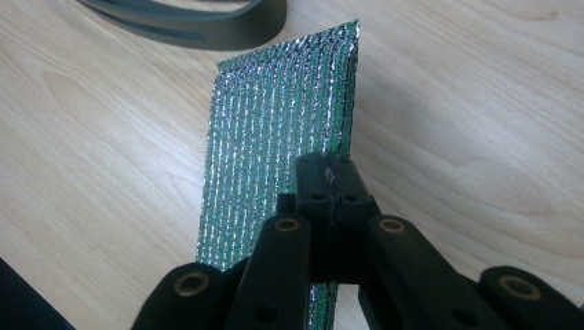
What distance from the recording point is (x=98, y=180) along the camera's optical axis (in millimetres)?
212

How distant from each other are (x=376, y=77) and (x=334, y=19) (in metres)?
0.05

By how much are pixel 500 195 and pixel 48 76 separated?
32.1 centimetres

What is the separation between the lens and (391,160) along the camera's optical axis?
7.40 inches

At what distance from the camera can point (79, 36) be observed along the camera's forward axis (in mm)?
220

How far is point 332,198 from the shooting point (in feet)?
0.27

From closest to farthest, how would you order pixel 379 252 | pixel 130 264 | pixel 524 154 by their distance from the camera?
pixel 379 252 < pixel 524 154 < pixel 130 264

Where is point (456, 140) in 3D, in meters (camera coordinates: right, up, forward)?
(0.102, 0.015, 0.184)

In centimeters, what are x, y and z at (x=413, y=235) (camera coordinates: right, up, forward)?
(2.8, -1.6, 6.9)

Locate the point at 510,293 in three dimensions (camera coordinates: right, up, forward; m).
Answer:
(0.040, -0.023, 0.054)

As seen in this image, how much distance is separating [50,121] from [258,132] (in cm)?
17.2

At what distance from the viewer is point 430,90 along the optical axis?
0.19 metres

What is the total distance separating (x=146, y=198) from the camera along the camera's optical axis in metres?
0.21

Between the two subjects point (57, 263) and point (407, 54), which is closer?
point (407, 54)

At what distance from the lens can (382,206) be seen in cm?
18.7

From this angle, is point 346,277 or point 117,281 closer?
point 346,277

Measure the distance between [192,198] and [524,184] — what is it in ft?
0.68

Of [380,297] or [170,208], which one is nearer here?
[380,297]

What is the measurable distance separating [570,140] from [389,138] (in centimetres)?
10.4

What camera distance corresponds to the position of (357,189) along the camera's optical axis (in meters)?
0.08

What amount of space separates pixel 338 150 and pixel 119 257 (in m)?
0.18

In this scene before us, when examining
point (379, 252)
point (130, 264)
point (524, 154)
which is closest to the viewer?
point (379, 252)

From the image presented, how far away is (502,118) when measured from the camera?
18.1 centimetres
